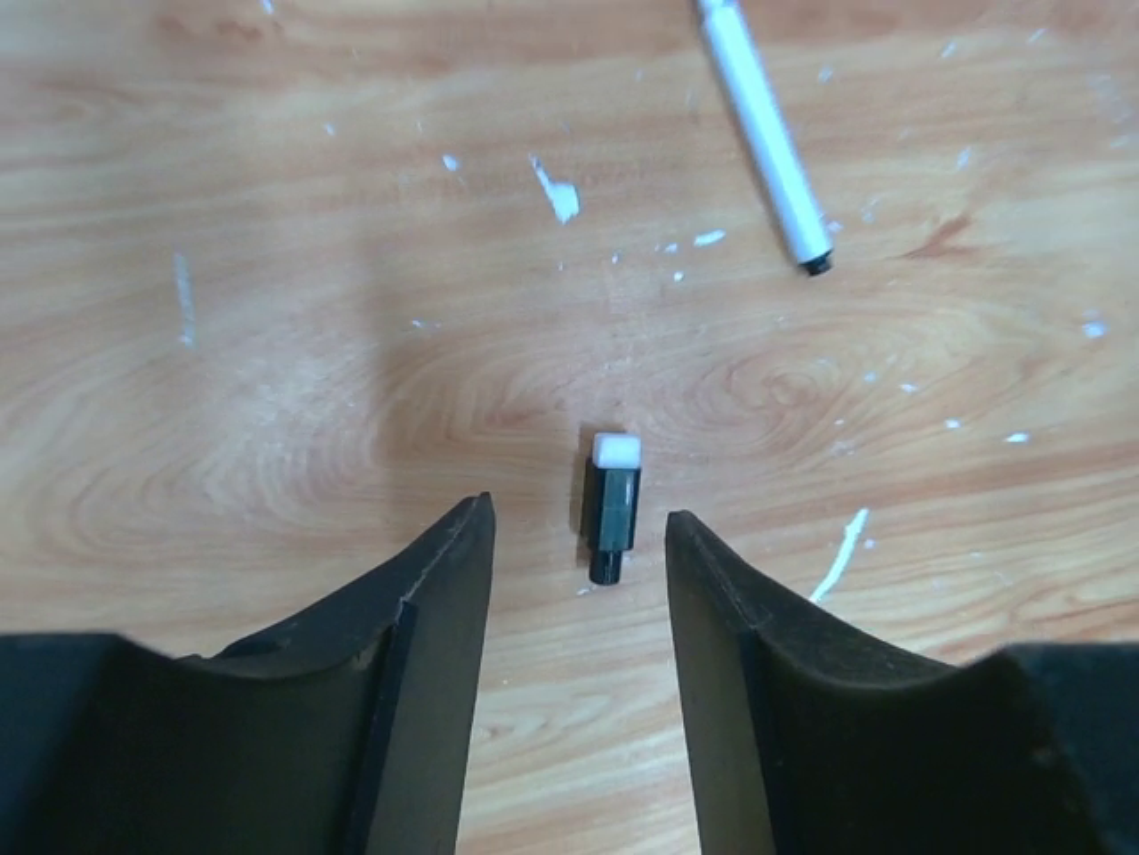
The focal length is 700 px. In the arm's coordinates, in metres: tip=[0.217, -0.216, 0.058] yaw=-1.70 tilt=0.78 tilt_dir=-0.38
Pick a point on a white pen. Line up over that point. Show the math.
White pen: at (789, 182)
Where the gripper would land: (542, 482)
Error right in the image ≈ 0.062 m
Error up in the image ≈ 0.081 m
Image right, in the arm's axes = (cos(yaw), sin(yaw)) = (cos(-1.70), sin(-1.70)) = (-0.129, -0.992)
Image up, in the arm's axes = (-sin(yaw), cos(yaw)) = (0.992, -0.129)
Move = error right × image right + error up × image up = 0.062 × (-0.129, -0.992) + 0.081 × (0.992, -0.129) = (0.072, -0.072) m
New position = tip + move = (0.217, -0.216) + (0.072, -0.072) = (0.289, -0.288) m
Distance to move = √(0.072² + (-0.072)²) = 0.102 m
Lined up before moving (within 0.02 m)? 0.102 ≥ 0.02, so no
